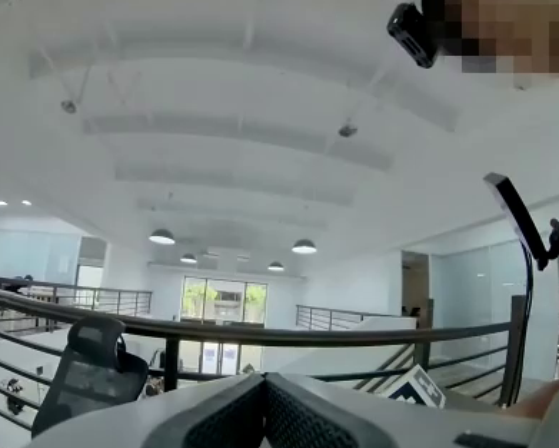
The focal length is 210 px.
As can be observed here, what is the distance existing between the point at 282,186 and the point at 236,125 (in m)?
1.919

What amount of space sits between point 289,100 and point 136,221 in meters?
5.111

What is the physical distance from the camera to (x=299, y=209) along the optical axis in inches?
224.11

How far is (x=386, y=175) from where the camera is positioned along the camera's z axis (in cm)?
422.1

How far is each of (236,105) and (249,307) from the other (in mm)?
5738

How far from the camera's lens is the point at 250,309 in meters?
6.647

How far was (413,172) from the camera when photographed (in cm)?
366.9

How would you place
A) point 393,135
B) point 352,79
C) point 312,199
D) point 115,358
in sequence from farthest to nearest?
point 312,199 → point 393,135 → point 352,79 → point 115,358

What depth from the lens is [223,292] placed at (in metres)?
6.676

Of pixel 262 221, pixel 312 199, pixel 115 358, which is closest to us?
pixel 115 358

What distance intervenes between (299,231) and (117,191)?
16.605 feet

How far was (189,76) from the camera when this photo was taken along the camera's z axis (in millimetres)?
2597

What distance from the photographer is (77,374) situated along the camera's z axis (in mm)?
490

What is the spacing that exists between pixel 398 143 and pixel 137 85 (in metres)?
4.085

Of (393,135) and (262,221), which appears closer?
(393,135)

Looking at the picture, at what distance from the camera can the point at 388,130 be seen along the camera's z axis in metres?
3.264

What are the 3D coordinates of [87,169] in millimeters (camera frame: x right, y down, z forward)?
(-3676, -1240, 3417)

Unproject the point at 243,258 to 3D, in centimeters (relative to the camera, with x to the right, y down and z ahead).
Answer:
(-120.8, 114.5, 718.4)

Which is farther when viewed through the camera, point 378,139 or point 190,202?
point 190,202

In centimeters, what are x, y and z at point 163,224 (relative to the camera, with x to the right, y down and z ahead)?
(-358.8, -9.6, 628.6)

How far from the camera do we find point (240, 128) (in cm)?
353.9

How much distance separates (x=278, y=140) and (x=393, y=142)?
1935 mm

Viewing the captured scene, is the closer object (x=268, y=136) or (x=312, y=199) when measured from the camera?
(x=268, y=136)
